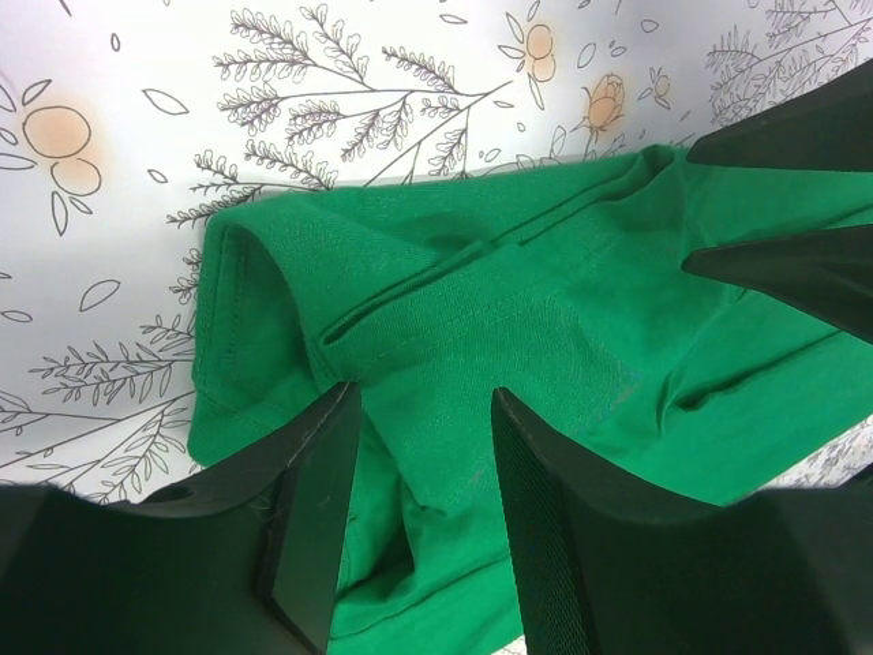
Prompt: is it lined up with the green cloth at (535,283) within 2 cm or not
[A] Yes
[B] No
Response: B

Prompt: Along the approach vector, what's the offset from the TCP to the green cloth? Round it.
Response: 4 cm

